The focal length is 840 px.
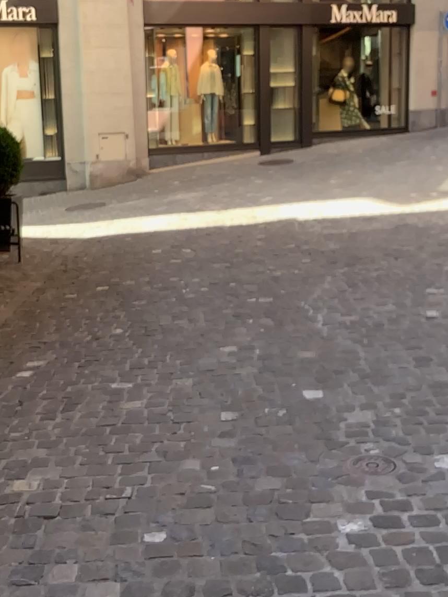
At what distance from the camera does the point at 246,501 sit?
9.29 ft

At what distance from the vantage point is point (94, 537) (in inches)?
105

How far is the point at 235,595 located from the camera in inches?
91.8

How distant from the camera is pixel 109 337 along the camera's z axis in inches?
195

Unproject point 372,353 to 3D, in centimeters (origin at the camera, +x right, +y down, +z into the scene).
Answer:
(74, 27, 429)

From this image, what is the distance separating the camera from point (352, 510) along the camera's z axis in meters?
2.74

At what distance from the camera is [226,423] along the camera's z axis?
11.6 feet

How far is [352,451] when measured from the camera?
316 centimetres

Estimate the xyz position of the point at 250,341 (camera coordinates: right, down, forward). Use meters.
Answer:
(0.14, 0.23, 4.66)

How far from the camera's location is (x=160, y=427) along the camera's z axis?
353 centimetres

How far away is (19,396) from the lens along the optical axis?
406 centimetres
